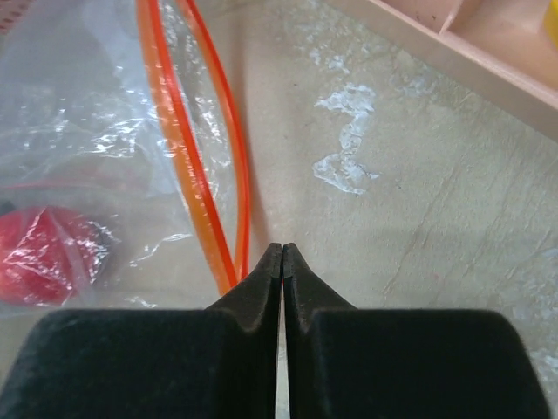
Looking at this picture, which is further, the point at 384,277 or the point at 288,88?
the point at 288,88

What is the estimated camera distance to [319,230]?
20.0 centimetres

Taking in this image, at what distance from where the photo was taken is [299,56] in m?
0.200

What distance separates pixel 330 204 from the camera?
196 millimetres

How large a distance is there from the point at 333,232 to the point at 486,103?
0.099 meters

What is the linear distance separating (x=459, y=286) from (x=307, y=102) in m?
0.128

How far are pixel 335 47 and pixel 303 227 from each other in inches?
4.06

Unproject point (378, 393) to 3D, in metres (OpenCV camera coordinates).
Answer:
(0.008, 0.016, 0.030)

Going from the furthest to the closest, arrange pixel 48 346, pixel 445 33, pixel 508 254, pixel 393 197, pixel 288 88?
pixel 288 88
pixel 393 197
pixel 508 254
pixel 445 33
pixel 48 346

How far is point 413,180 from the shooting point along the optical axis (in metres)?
0.174

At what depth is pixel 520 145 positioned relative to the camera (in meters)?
0.152

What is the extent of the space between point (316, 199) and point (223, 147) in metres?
0.076

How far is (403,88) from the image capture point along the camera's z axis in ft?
0.572

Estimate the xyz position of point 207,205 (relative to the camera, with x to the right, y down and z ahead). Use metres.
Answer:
(-0.035, -0.004, 0.156)

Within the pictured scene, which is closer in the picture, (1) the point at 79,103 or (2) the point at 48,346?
(2) the point at 48,346

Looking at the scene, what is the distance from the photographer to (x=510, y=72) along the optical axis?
0.117 m

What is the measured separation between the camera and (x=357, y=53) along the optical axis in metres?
0.185

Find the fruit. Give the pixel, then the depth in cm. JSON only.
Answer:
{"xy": [44, 253], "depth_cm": 25.6}
